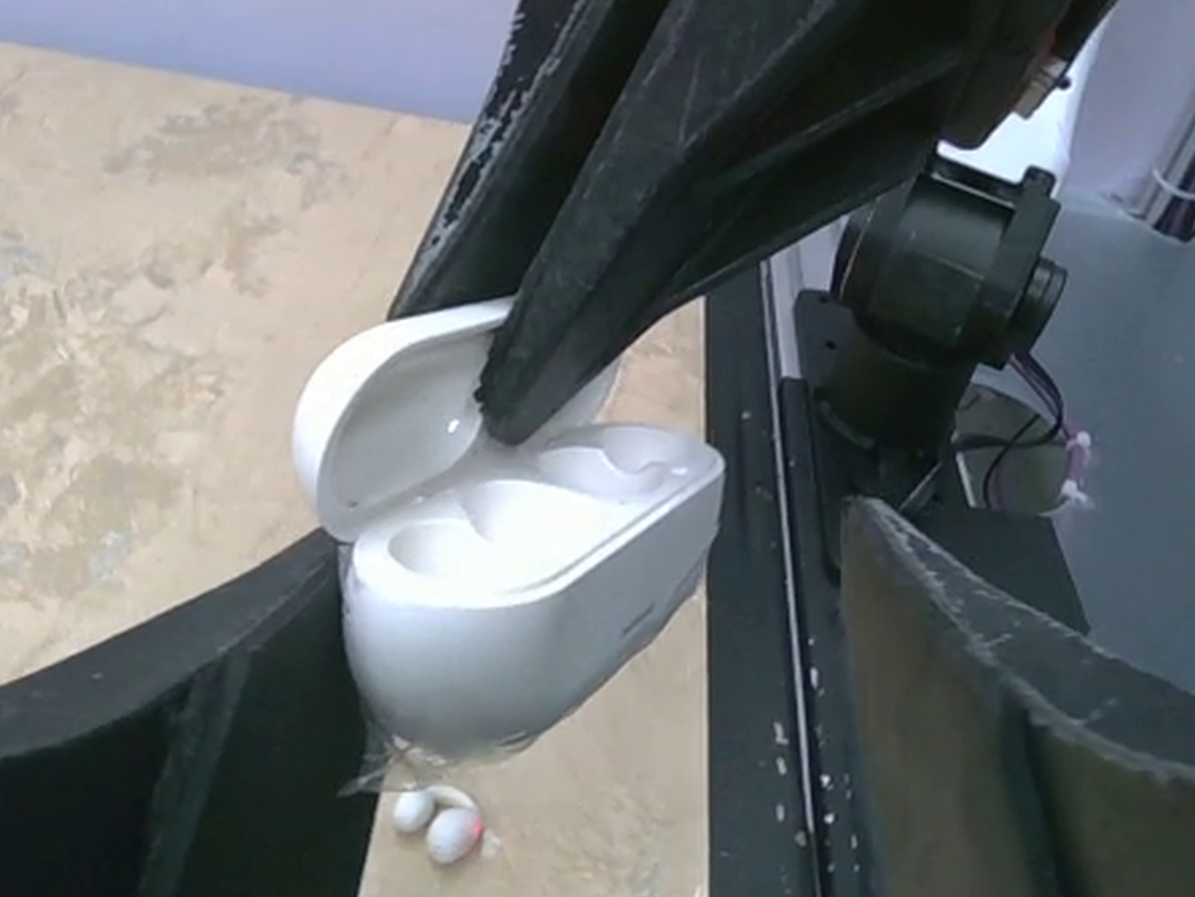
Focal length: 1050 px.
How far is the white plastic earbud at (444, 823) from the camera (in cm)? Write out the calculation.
Real size ≈ 2.8 cm
Edges: (408, 793), (474, 848)
Size in pixels = √((474 − 408)² + (848 − 793)²) = 86 px
Distance from the camera = focal length × real size ÷ size in pixels = 1050 × 2.8 ÷ 86 = 34.2 cm
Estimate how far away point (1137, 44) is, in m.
0.686
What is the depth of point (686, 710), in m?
0.383
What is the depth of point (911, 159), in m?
0.155
